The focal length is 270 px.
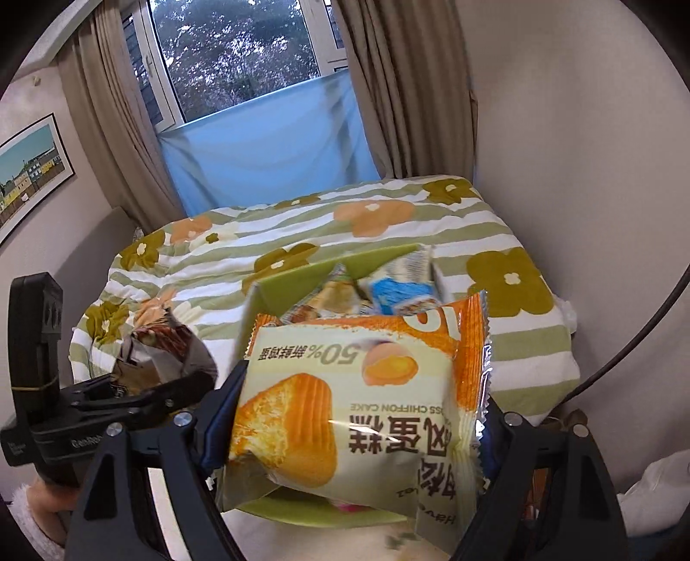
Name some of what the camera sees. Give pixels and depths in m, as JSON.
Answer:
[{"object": "blue sheet", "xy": [268, 143], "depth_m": 1.280}, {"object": "chip bag", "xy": [164, 350], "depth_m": 0.127}, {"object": "green box", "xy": [298, 281], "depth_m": 0.381}]

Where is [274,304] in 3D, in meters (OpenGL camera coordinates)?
(-0.110, -0.013, -0.395)

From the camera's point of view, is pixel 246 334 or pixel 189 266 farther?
pixel 189 266

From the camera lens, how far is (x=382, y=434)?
0.225 feet

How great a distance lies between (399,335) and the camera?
0.308ft

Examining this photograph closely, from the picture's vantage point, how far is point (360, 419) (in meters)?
0.072

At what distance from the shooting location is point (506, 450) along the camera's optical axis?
60mm

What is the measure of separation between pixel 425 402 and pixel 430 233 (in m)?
0.858

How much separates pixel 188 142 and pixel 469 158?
161.7 centimetres

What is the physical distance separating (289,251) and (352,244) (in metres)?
0.230

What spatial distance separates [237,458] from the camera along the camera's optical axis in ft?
0.223

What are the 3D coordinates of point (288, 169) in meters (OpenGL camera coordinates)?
(-0.344, 0.737, -1.405)

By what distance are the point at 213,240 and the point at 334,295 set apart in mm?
1015

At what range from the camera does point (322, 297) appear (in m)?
0.316

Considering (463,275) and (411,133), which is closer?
(463,275)

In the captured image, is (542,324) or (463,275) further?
(463,275)

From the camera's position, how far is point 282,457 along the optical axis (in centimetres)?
6.8

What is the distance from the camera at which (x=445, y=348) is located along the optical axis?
8.8 centimetres
